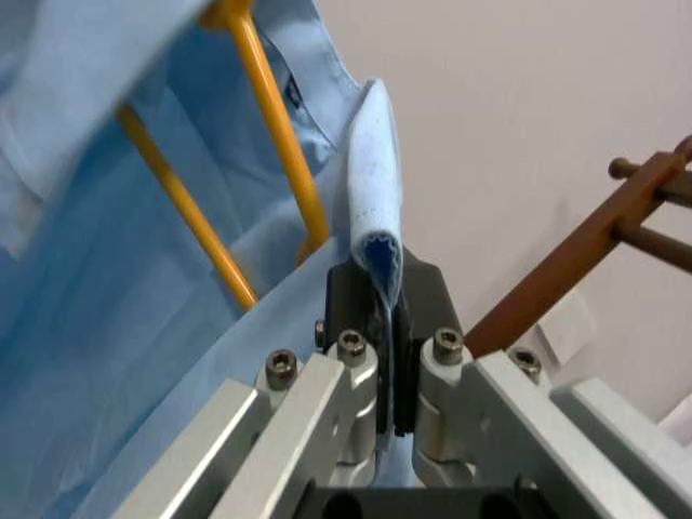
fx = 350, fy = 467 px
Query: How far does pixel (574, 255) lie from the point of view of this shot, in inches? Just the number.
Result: 20.6
